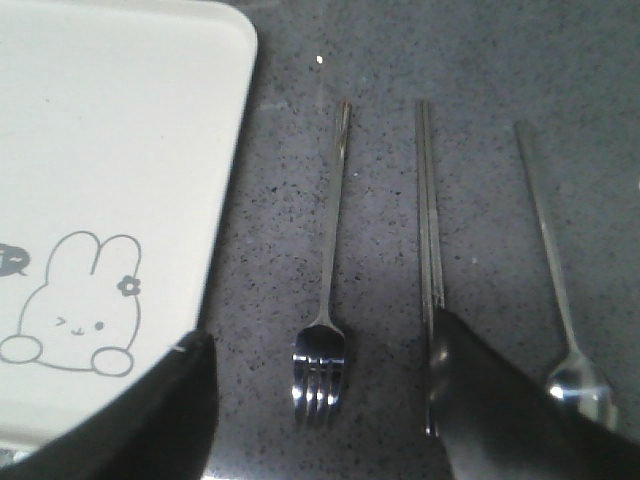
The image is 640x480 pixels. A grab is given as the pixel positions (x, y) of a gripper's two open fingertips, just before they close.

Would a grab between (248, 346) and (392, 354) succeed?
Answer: Yes

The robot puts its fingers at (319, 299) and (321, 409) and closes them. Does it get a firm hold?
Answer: No

